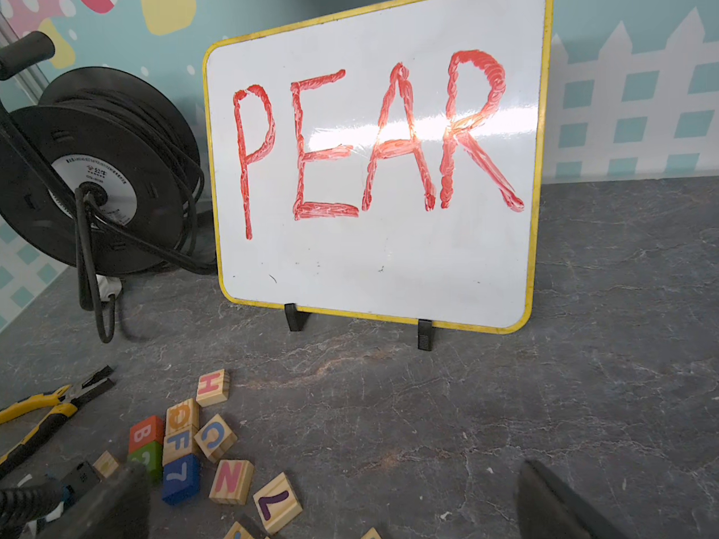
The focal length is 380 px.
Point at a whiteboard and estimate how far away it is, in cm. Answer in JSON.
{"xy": [412, 245], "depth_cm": 37.6}
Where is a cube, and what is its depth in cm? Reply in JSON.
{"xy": [184, 471], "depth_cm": 35.1}
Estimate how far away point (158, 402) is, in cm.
43.7
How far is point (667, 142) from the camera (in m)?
0.47
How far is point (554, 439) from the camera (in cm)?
30.1
